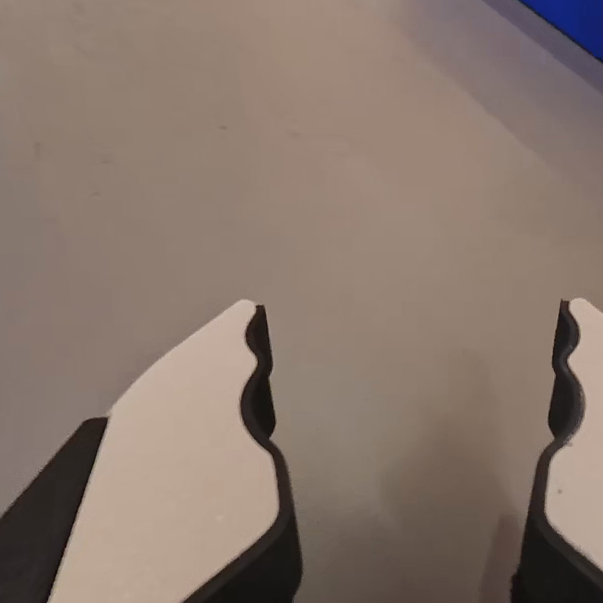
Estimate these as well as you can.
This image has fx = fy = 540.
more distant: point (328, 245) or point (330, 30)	Point (330, 30)
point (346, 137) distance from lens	28 cm
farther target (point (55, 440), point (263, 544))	Point (55, 440)
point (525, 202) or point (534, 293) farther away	Point (525, 202)
